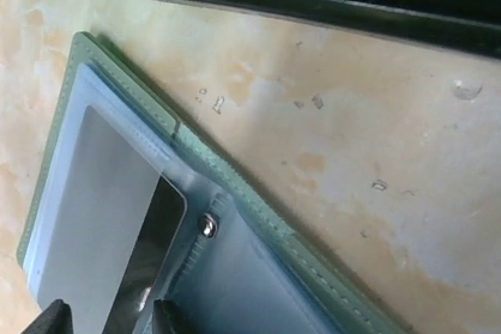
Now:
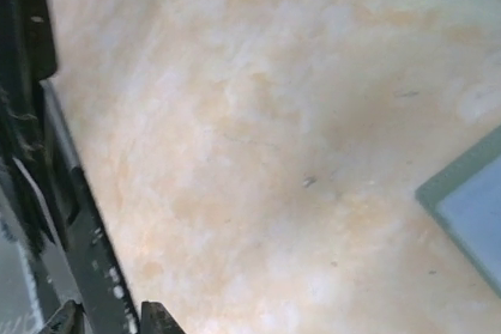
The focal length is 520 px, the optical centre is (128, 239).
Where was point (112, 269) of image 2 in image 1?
out of view
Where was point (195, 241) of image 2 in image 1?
out of view
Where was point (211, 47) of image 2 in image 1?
out of view
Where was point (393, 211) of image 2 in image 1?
out of view
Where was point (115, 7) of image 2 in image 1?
out of view
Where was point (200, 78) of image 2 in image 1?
out of view
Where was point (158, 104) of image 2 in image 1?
out of view
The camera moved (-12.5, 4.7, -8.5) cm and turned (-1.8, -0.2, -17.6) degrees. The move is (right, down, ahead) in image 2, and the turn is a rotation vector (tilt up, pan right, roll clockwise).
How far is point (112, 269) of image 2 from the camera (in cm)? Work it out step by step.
Same point in image 1: out of view, so can't triangulate
Estimated depth ≈ 42.9 cm
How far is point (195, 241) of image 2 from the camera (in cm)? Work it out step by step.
Same point in image 1: out of view, so can't triangulate
Estimated depth ≈ 35.4 cm
